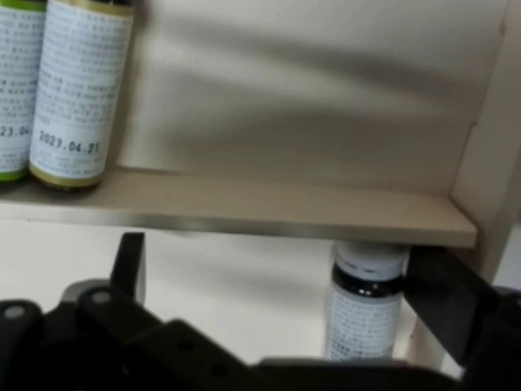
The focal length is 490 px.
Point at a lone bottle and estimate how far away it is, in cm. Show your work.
Position in the image: (364, 312)
Endpoints: (328, 299), (400, 306)
Size in pixels = √((400 − 328)² + (306 − 299)²) = 72 px
Real size ≈ 2.5 cm
Depth = focal length × real size ÷ size in pixels = 490 × 2.5 ÷ 72 = 17.0 cm
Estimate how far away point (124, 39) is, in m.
0.144
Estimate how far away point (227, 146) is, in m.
0.170
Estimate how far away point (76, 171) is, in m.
0.155
